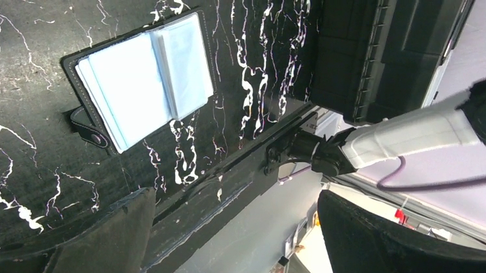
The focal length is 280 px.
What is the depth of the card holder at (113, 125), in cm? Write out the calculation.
Physical size ~ 9.7 cm
Edge pixels: (124, 34), (160, 126)
Size in pixels = sqrt((160 - 124)**2 + (126 - 34)**2) = 99 px
Depth = focal length * physical size / size in pixels = 280 * 9.7 / 99 = 27.4 cm
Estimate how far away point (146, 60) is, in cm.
27.1
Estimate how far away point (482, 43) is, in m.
0.548
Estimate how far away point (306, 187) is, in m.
0.838
